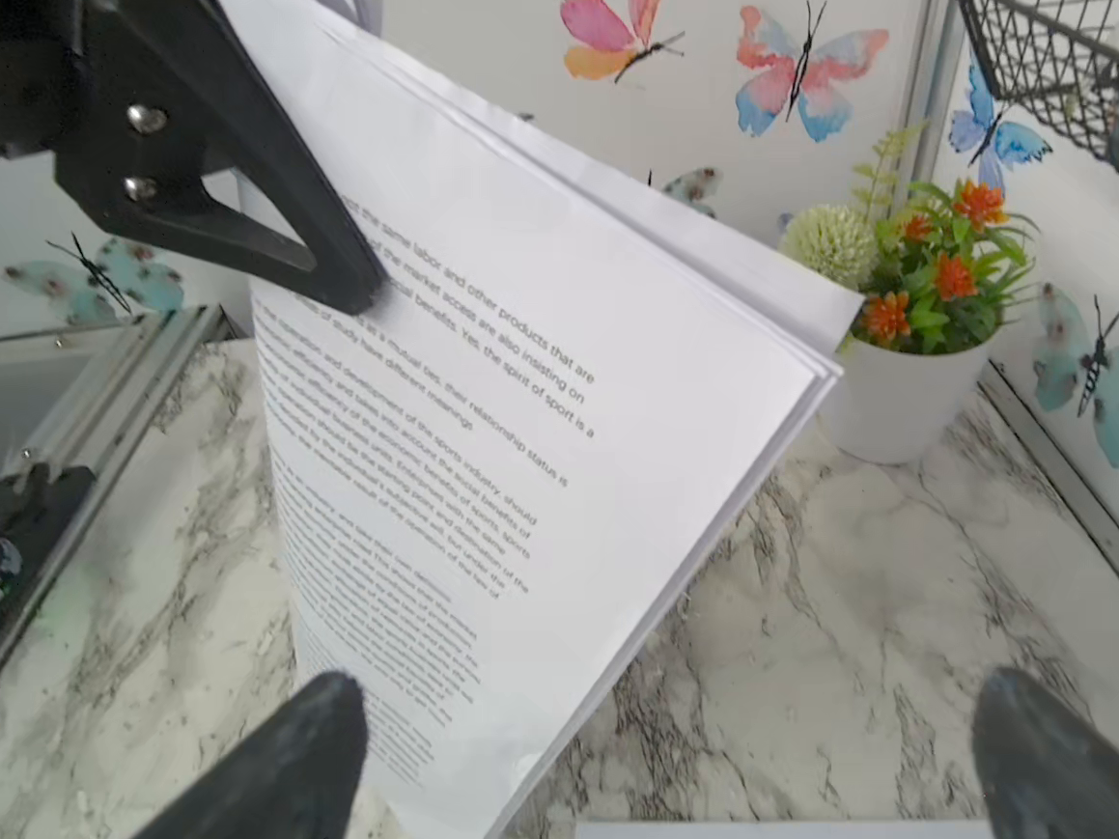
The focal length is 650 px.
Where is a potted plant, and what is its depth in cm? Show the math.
Location: (938, 262)
Opposite edges: (791, 221), (982, 366)
Span in the image = √((982 − 791)² + (366 − 221)²) = 240 px
Actual span ≈ 14.4 cm
Depth = focal length × actual span / span in the image = 650 × 14.4 / 240 = 39.0 cm
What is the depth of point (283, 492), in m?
0.23
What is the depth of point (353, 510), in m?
0.21
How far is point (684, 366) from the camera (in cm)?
13.4
